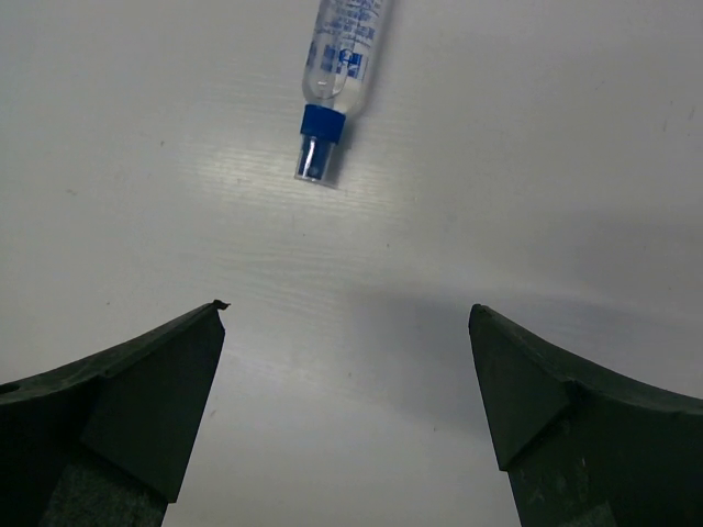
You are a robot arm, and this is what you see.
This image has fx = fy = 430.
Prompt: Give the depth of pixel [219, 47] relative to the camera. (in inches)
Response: Pixel [219, 47] sits about 10.3 in away.

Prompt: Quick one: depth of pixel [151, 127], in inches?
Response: Approximately 10.9 in.

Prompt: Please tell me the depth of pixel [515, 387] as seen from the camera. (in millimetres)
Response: Close to 105 mm.

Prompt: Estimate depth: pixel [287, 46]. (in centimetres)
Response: That's 25.4 cm.

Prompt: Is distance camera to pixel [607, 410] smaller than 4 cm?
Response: nope

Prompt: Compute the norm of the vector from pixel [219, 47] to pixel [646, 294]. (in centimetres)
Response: Around 28.4 cm, point to point.

